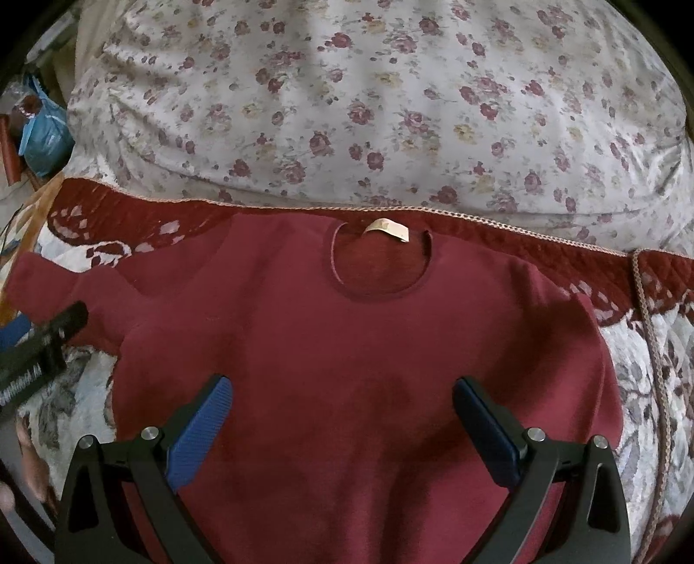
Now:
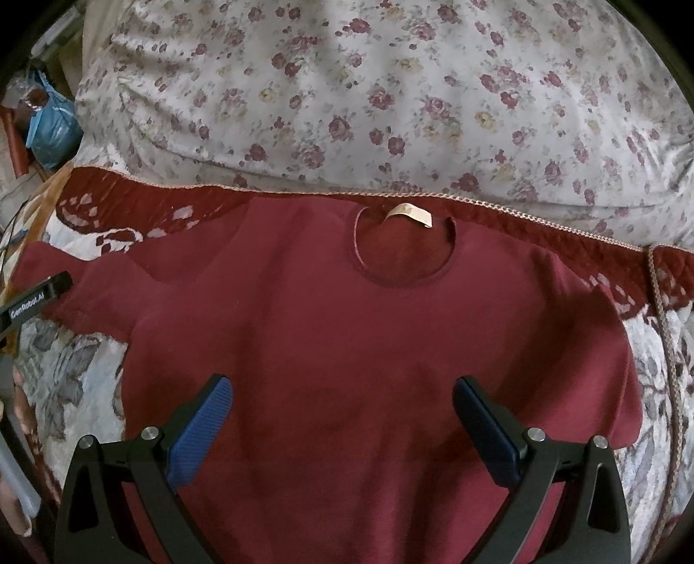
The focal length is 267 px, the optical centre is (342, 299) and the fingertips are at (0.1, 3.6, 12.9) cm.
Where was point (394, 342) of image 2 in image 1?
[370, 353]
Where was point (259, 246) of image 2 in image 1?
[241, 262]
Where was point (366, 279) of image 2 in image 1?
[343, 292]
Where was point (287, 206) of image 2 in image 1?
[268, 221]
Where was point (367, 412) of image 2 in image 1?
[344, 418]
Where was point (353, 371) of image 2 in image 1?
[330, 380]
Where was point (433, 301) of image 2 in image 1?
[409, 313]
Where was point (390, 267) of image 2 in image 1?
[367, 281]
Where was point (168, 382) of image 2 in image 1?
[158, 391]
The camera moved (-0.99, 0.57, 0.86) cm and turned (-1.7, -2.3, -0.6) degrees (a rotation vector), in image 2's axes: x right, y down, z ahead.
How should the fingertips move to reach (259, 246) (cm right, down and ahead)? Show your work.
Same point in image 1: (241, 262)
Lens distortion: small
Without the rotation = (241, 262) rotated by (1.7, 2.3, 0.6) degrees = (253, 253)
Shift in y = 253 − 246 = 7 px, too small to triangulate
Depth ≈ 21.6 cm
Right of the camera ≈ -7.1 cm
Down from the camera ≈ -4.5 cm
Offset = (right, down, depth) − fingertips = (-7.1, -4.5, 21.6) − (0.1, 3.6, 12.9) = (-7.2, -8.1, 8.7) cm
Between the fingers? no
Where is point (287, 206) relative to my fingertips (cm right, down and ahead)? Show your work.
Same point in image 1: (268, 221)
Lens distortion: small
Without the rotation = (268, 221) rotated by (1.7, 2.3, 0.6) degrees = (280, 212)
Shift in x = 280 − 287 = -7 px, too small to triangulate
Depth ≈ 25.0 cm
Right of the camera ≈ -5.5 cm
Down from the camera ≈ -9.2 cm
Offset = (right, down, depth) − fingertips = (-5.5, -9.2, 25.0) − (0.1, 3.6, 12.9) = (-5.6, -12.8, 12.1) cm
Between the fingers? no
